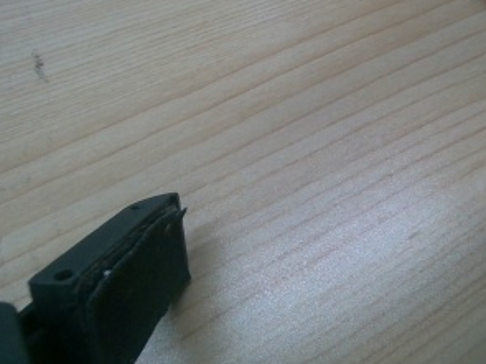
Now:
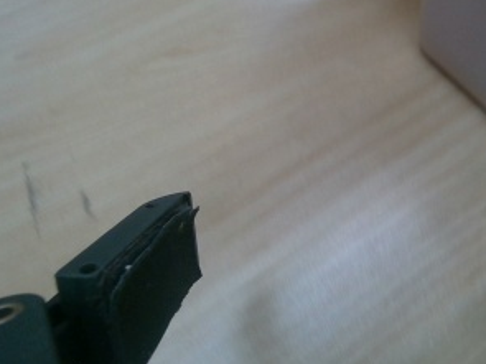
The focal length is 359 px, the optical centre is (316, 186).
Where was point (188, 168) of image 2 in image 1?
[162, 42]
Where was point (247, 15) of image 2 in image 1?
out of view
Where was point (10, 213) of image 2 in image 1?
out of view
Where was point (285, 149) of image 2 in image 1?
[275, 31]
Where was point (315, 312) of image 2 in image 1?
[289, 196]
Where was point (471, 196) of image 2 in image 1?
[480, 95]
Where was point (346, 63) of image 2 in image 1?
out of view
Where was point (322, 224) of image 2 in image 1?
[307, 109]
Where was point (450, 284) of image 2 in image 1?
[447, 180]
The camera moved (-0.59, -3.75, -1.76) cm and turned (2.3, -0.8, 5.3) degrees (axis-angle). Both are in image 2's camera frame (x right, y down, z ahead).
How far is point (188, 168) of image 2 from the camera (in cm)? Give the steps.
Match in image 1: (162, 42)
Lens distortion: small
Corrected for the turn = (162, 42) rotated by (-2.3, 0.8, -5.3) degrees = (158, 73)
Parallax in y = 73 - 168 = -95 px
Pixels from centre = 73 - 186 = -113 px
Depth = (focal length * move down - pixels from centre * move ahead) / parallax = (359 * (-3.75) - (-113) * (-1.76)) / (-95) = (-1346.25 - 198.88) / (-95) = -1545.13 / (-95) = 16.3 cm
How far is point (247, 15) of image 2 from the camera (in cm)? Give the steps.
Match in image 1: out of view, so can't triangulate
Depth by eye ~ 20.8 cm
